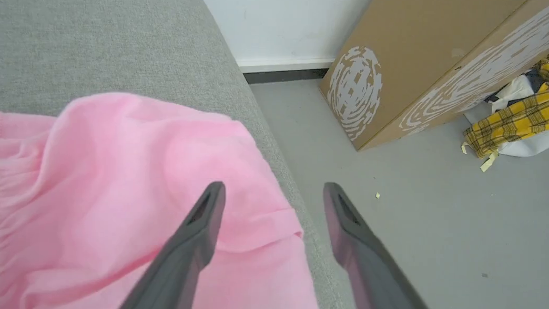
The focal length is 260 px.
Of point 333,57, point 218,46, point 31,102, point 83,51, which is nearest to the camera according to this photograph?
point 31,102

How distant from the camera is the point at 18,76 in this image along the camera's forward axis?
16.3cm

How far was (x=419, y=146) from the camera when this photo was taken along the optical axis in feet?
2.568

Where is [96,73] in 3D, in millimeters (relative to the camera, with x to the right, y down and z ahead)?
(-129, -58, 186)

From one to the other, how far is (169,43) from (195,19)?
0.064 meters

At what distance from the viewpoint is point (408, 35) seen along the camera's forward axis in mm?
500

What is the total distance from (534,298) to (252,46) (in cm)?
96.2

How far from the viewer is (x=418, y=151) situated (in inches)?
30.18

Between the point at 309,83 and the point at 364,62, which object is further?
the point at 309,83

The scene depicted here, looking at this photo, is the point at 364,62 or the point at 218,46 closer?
the point at 218,46

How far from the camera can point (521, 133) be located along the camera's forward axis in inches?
29.51

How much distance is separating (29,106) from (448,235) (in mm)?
809

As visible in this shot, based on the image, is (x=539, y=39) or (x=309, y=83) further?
(x=309, y=83)

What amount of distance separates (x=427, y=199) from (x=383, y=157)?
0.519 feet

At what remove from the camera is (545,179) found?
86.6 cm

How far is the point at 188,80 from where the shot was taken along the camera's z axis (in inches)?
8.55

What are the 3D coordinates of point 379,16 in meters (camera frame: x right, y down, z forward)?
(0.224, -0.294, 0.551)

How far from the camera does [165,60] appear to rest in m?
0.219

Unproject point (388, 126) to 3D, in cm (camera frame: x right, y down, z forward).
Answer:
(26.1, -6.4, 59.2)

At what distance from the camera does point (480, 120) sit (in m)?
0.888

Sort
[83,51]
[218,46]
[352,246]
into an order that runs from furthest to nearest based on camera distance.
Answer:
[218,46] → [83,51] → [352,246]

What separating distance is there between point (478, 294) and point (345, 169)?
0.426 m
